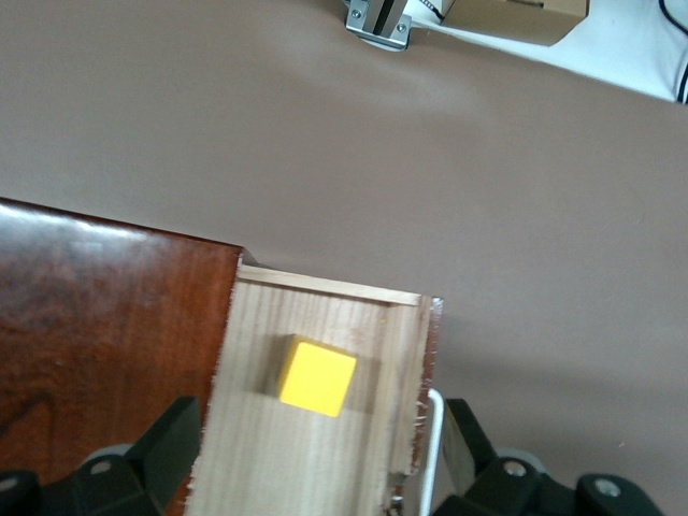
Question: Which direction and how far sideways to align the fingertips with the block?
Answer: 1.3 cm to the left

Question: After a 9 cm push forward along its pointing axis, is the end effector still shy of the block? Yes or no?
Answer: Yes

